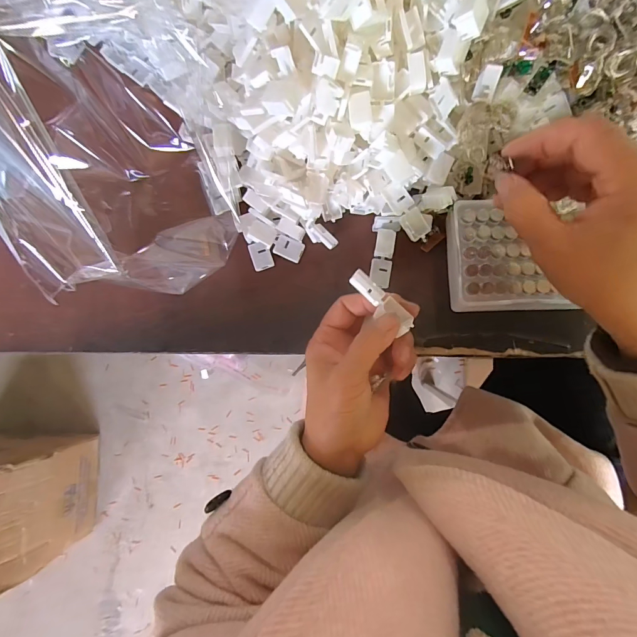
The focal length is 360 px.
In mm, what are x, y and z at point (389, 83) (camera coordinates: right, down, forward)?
(54, -180, 275)

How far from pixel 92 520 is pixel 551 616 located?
1214 millimetres

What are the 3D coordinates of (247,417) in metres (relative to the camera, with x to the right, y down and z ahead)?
(-0.205, 0.288, 1.048)

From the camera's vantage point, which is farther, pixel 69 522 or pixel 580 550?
pixel 69 522

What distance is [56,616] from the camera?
1.12 meters

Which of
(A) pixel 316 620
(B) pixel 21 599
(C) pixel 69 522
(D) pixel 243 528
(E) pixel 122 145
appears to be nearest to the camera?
(A) pixel 316 620

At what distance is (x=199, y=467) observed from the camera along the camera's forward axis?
104.2 cm

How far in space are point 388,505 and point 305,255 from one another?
0.23 meters

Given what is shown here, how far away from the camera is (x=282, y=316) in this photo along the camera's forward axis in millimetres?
347

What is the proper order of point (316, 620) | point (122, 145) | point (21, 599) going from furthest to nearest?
point (21, 599), point (122, 145), point (316, 620)

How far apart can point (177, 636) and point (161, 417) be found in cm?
90.0

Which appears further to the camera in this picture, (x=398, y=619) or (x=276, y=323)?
(x=276, y=323)

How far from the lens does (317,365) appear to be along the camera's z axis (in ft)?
0.88

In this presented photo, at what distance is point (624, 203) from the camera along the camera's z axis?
17.7 cm

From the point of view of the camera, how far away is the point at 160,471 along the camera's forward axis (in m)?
1.04

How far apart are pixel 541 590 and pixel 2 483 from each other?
1.01 meters

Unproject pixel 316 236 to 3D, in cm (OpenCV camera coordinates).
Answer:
(-0.2, -7.6, 33.5)

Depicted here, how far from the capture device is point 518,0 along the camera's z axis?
0.26 metres

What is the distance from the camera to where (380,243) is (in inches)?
13.46

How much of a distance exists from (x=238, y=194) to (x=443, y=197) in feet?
0.61

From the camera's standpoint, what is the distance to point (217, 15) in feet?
0.97

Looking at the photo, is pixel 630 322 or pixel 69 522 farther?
pixel 69 522

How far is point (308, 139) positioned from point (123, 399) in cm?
104.7
